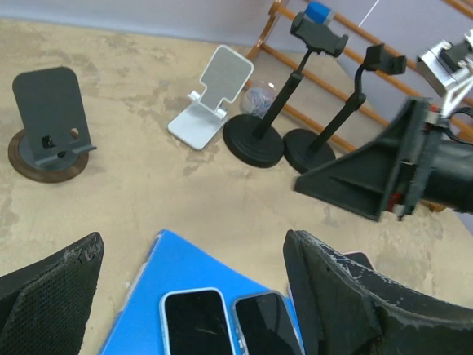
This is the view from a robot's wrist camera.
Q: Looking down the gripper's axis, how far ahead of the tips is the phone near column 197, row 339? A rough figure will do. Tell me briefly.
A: Looks like 4 cm.
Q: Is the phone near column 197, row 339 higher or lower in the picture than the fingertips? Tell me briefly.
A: The phone near column 197, row 339 is lower in the picture.
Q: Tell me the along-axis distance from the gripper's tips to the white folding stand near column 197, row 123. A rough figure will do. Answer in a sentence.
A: It's 38 cm.
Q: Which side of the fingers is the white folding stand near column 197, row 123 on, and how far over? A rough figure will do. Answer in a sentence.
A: It comes to 3 cm to the left.
